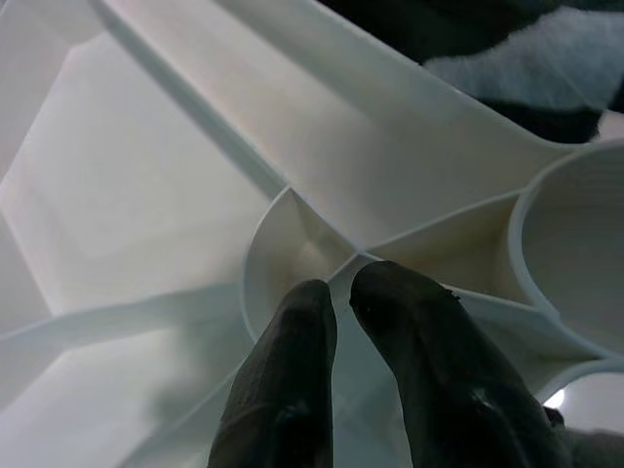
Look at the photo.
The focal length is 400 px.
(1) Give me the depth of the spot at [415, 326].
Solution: 6.9 centimetres
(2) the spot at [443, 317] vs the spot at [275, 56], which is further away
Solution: The spot at [275, 56]
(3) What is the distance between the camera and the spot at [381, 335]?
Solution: 8.9 centimetres
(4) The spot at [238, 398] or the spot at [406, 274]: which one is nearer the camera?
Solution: The spot at [238, 398]
